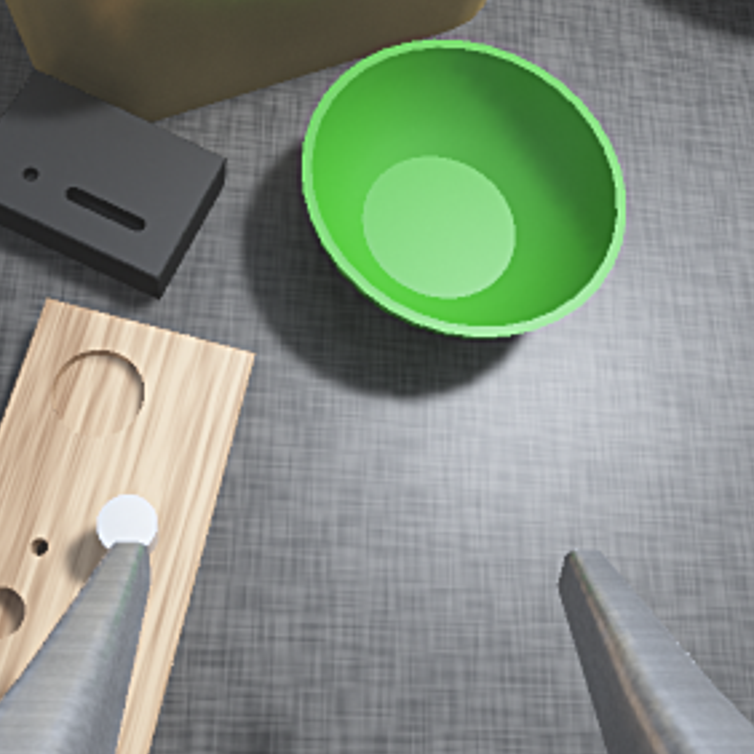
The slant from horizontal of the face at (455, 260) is 0 deg.
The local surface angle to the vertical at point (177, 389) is 90 deg.
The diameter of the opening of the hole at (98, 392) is 2.6 cm.
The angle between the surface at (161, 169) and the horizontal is 0 deg.
